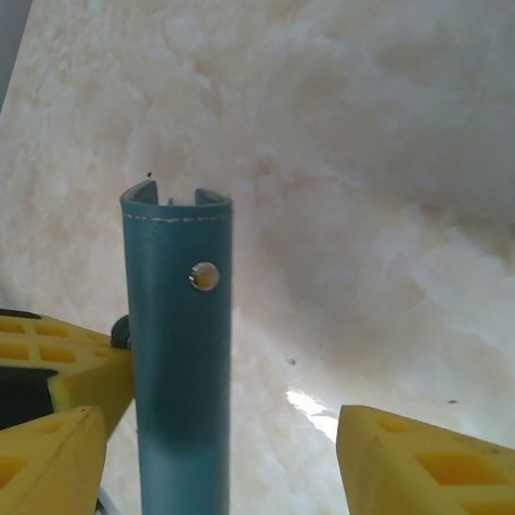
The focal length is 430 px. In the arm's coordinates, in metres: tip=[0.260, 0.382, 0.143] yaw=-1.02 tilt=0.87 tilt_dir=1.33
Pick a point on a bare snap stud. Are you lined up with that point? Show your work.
Bare snap stud: at (205, 275)
Going straight down, the gripper lands at: (403, 369)
Error right in the image ≈ -0.002 m
Error up in the image ≈ 0.033 m
Image right, in the arm's axes = (cos(yaw), sin(yaw)) = (cos(-1.02), sin(-1.02)) = (0.523, -0.852)
Image up, in the arm's axes = (-sin(yaw), cos(yaw)) = (0.852, 0.523)
Move = error right * image right + error up * image up = -0.002 * (0.523, -0.852) + 0.033 * (0.852, 0.523) = (0.027, 0.019) m
Goal = tip + move = (0.260, 0.382) + (0.027, 0.019) = (0.287, 0.401) m
Length of the move = sqrt(0.027^2 + 0.019^2) = 0.033 m
Lined up (within 0.02 m)? 0.033 >= 0.02, so no
